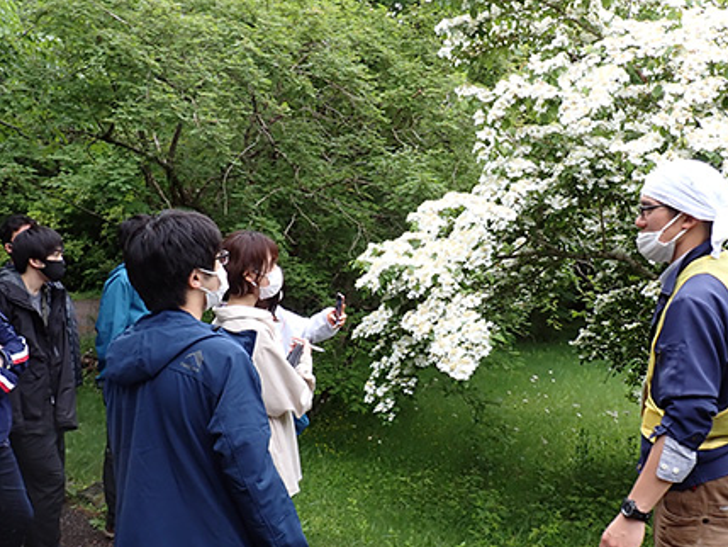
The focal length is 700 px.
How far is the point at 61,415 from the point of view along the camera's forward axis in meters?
3.89

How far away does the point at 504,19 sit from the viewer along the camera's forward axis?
16.4 ft

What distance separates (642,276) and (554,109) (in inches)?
57.0

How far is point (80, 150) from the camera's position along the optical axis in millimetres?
6777

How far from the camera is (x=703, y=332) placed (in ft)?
7.08

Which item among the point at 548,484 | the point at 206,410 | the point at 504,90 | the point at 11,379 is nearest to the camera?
the point at 206,410

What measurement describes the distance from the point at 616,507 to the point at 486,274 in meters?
2.07

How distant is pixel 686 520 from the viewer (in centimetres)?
228

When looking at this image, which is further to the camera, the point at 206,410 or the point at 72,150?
the point at 72,150

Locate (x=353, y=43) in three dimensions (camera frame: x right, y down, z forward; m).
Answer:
(-0.10, -2.40, 7.26)

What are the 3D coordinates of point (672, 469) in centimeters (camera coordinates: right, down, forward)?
(95, 60, 212)

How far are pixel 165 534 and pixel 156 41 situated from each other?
5.54 m

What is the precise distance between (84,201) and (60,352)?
454 cm

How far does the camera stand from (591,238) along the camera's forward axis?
15.0 feet

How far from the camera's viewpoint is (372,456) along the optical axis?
655 cm

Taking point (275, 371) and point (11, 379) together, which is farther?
point (11, 379)

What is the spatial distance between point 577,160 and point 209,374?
2777mm

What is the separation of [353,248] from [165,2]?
2.83m

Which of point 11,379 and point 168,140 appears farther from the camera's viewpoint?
point 168,140

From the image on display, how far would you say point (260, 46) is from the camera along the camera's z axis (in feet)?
21.5

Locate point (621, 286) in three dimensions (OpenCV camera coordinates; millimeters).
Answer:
(1932, 94, 5153)

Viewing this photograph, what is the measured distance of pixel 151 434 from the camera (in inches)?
73.4

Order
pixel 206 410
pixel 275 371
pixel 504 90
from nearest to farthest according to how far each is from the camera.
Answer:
pixel 206 410 → pixel 275 371 → pixel 504 90
